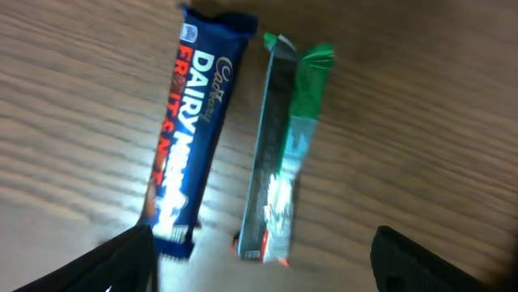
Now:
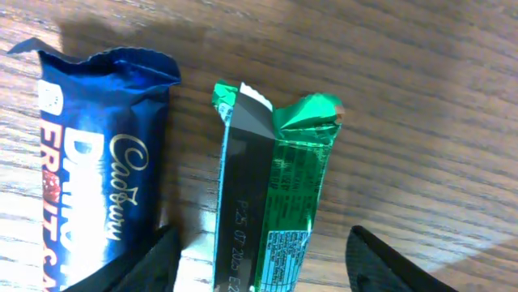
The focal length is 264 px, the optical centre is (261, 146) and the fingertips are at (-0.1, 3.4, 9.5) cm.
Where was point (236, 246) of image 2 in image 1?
[272, 125]
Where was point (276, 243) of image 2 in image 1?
[295, 125]
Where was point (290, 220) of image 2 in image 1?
[304, 111]
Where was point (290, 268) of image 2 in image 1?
[302, 142]
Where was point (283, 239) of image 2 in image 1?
[299, 123]
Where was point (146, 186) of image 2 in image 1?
[227, 92]
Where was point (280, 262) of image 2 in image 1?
[296, 137]
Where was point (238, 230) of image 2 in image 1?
[273, 115]
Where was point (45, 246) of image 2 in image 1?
[167, 120]
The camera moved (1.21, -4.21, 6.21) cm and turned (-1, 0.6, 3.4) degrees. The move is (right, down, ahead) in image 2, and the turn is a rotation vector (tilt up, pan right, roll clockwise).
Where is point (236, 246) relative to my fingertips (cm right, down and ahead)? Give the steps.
Match in image 1: (272, 125)
Lens distortion: small
Corrected for the turn = (272, 125) rotated by (1, -0.6, -3.4) degrees = (268, 120)
Disparity in y = 120 - 246 = -126 px
Pixels from centre = 120 - 146 = -26 px
Depth = (focal length × move down - pixels from centre × move ahead) / disparity = (264 × (-4.21) - (-26) × 6.21) / (-126) = (-1111.44 - (-161.46)) / (-126) = -949.98 / (-126) = 7.5 cm
Right of the camera = (x - centre x) × depth / focal length = (236 - 261) × 7.5 / 264 = -0.7 cm
Down from the camera = (y - centre y) × depth / focal length = (246 - 146) × 7.5 / 264 = 2.8 cm
From the fingertips = (right, down, depth) - fingertips = (-0.7, 2.8, 7.5) - (-0.1, 3.4, 9.5) = (-0.6, -0.6, -2.0) cm
Between the fingers? maybe
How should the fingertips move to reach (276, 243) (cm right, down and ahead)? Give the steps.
Match in image 1: (295, 125)
Lens distortion: small
Corrected for the turn = (295, 125) rotated by (1, -0.6, -3.4) degrees = (291, 118)
Disparity in y = 118 - 243 = -125 px
Pixels from centre = 118 - 146 = -28 px
Depth = (focal length × move down - pixels from centre × move ahead) / disparity = (264 × (-4.21) - (-28) × 6.21) / (-125) = (-1111.44 - (-173.88)) / (-125) = -937.56 / (-125) = 7.5 cm
Right of the camera = (x - centre x) × depth / focal length = (276 - 261) × 7.5 / 264 = 0.4 cm
Down from the camera = (y - centre y) × depth / focal length = (243 - 146) × 7.5 / 264 = 2.8 cm
From the fingertips = (right, down, depth) - fingertips = (0.4, 2.8, 7.5) - (-0.1, 3.4, 9.5) = (0.5, -0.6, -2.0) cm
Between the fingers? maybe
